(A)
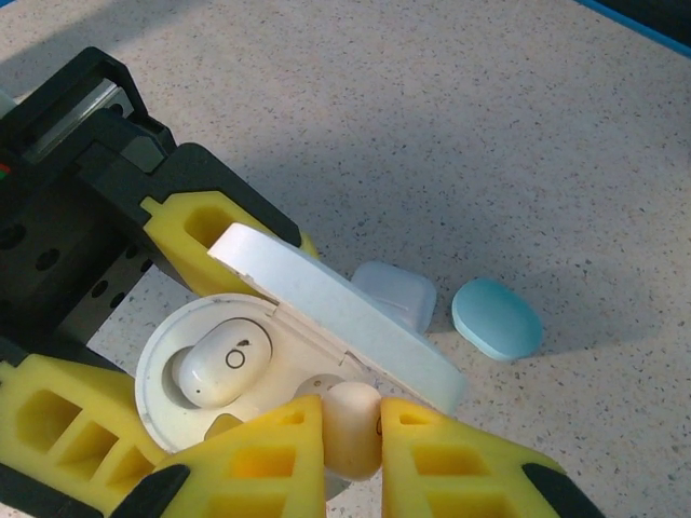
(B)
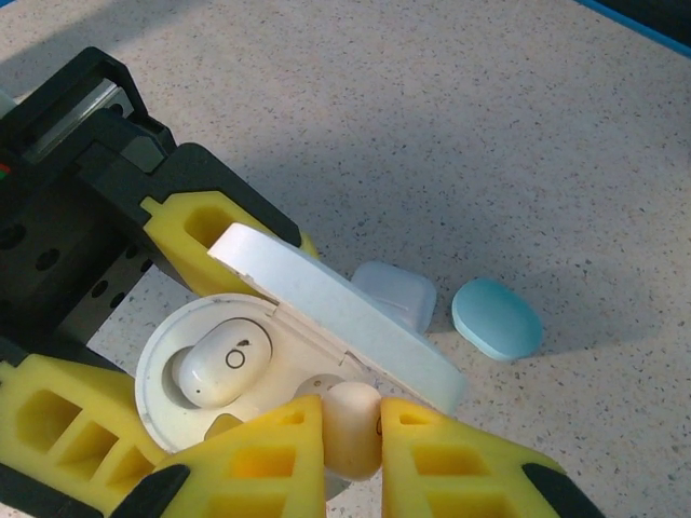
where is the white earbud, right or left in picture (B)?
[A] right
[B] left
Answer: [B] left
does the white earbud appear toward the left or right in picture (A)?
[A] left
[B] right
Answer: [A] left
